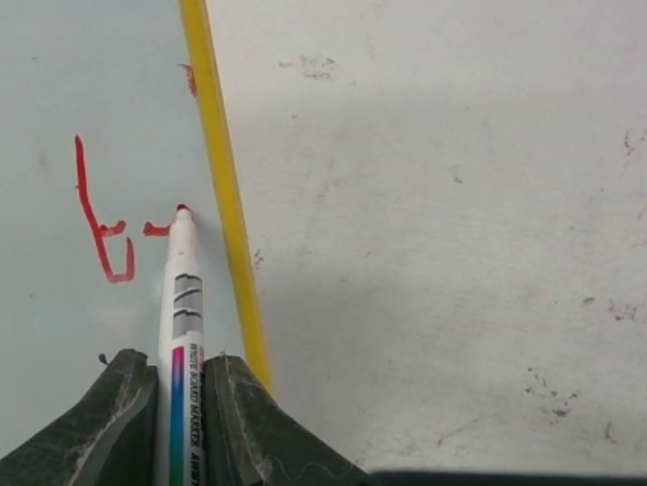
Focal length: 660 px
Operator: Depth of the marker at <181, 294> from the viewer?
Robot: Approximately 154 mm
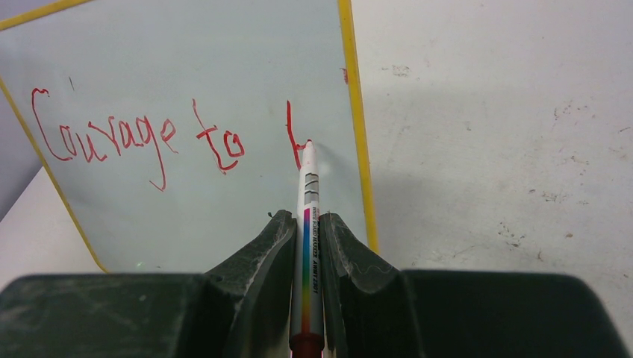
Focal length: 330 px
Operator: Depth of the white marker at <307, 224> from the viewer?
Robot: Approximately 131 mm
